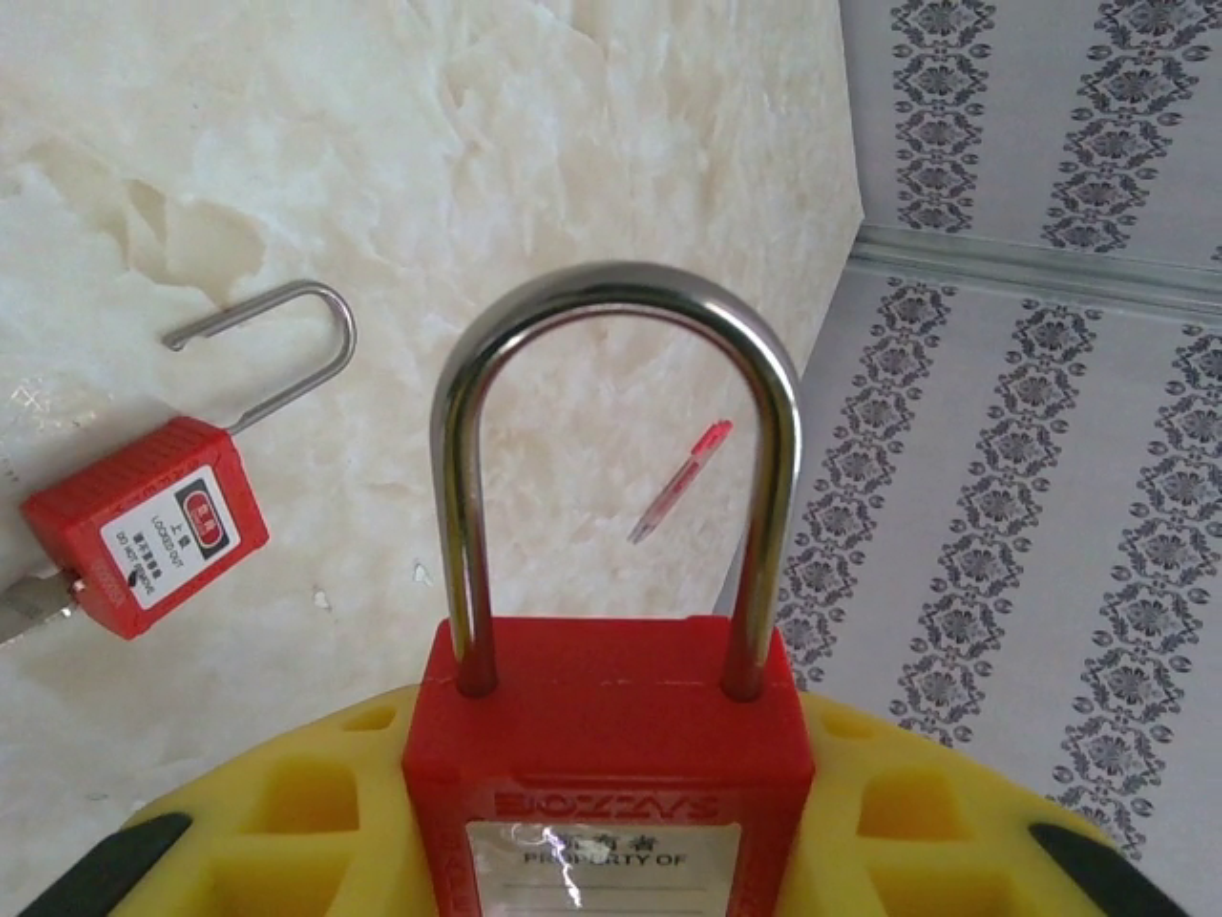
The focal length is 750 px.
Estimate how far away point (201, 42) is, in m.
0.182
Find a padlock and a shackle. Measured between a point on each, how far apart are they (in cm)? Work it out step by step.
Padlock: at (600, 765), depth ≈ 7.0 cm
Shackle: at (617, 287), depth ≈ 6.0 cm
Offset in the image plane ≈ 4.2 cm
Depth offset = 7.0 - 6.0 = 1.0 cm
Distance = √(offset in the image plane² + depth offset²) = √(4.2² + 1.0²) = 4.3 cm
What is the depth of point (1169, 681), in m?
0.610
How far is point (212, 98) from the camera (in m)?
0.188
